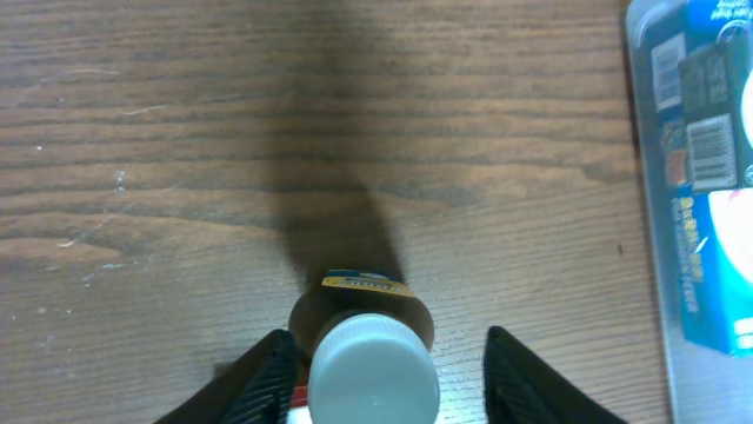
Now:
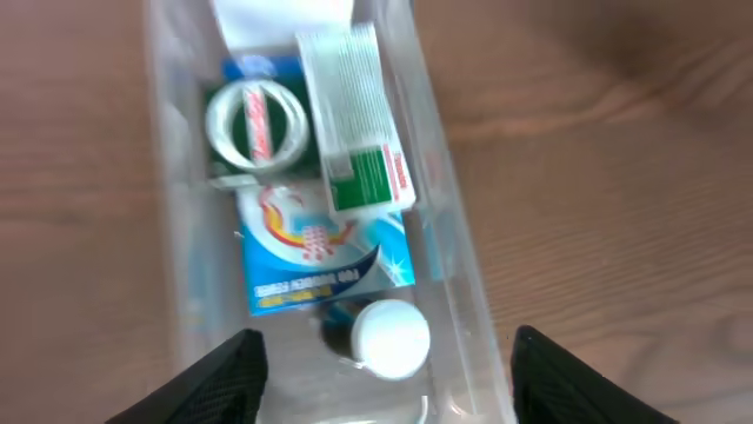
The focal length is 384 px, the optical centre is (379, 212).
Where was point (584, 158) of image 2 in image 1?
out of view
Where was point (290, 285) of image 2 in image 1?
out of view
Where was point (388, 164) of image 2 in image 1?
out of view
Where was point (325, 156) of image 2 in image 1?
out of view
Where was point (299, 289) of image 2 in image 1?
out of view
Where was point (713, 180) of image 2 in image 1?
out of view
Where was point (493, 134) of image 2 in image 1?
out of view
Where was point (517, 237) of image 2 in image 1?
out of view
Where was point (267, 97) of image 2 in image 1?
out of view
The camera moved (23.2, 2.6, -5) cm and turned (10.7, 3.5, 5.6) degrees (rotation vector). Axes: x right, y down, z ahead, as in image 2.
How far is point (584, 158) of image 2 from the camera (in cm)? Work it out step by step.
Match in image 1: out of view, so can't triangulate
Estimated depth ≈ 32.1 cm
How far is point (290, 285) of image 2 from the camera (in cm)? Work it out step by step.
Match in image 1: out of view, so can't triangulate
Estimated depth ≈ 23.0 cm
